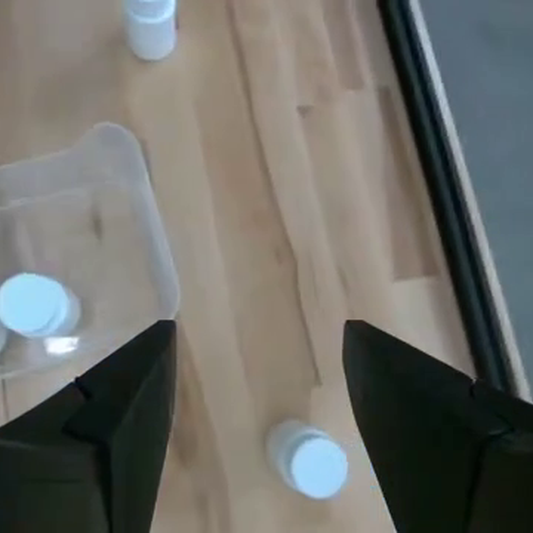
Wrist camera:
Is the bottle at (x=154, y=42) farther from the gripper's fingertips than 30 cm, taking the shortest straight path? Return JSON.
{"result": true}

left or right: which way does the bottle at (x=154, y=42) go to reach the cap at (x=36, y=304)? Return JSON.
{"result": "left"}

In the wrist camera image, which vertical direction is the bottle at (x=154, y=42) from the cap at (x=36, y=304)? Reply with down or up. Return JSON.
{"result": "up"}

